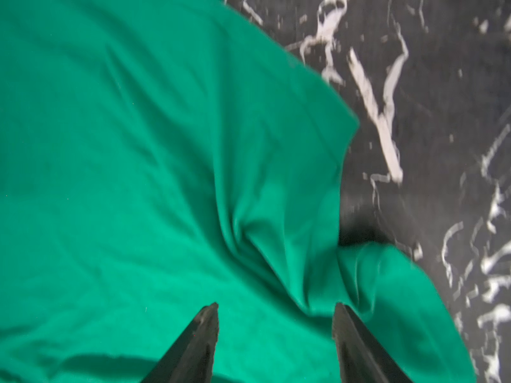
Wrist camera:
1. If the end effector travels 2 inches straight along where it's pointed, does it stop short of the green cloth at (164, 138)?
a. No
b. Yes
b
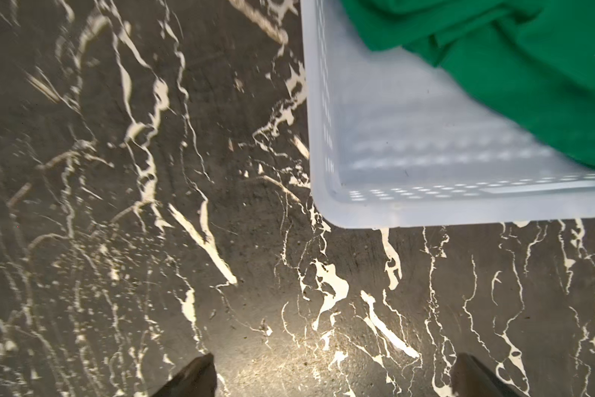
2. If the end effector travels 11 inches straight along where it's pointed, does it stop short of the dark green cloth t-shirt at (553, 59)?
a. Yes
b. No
b
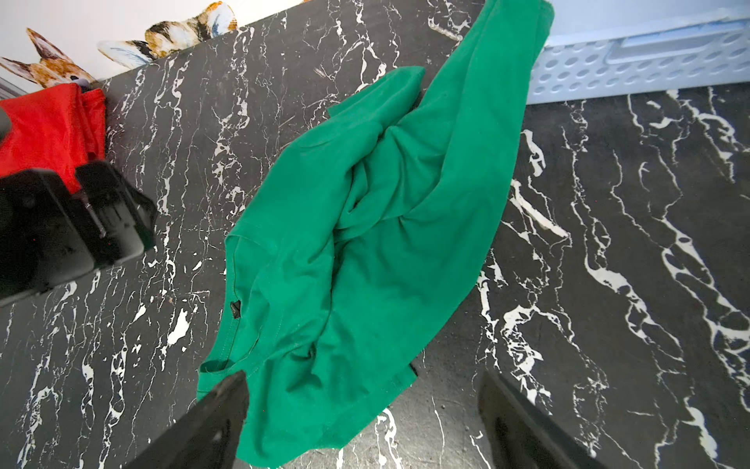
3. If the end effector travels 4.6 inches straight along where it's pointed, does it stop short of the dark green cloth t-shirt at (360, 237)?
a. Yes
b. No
a
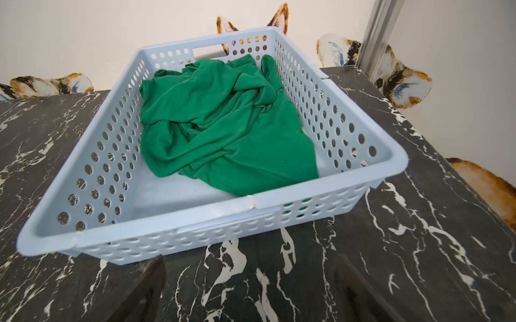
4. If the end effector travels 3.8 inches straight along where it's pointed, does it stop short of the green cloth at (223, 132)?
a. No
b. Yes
b
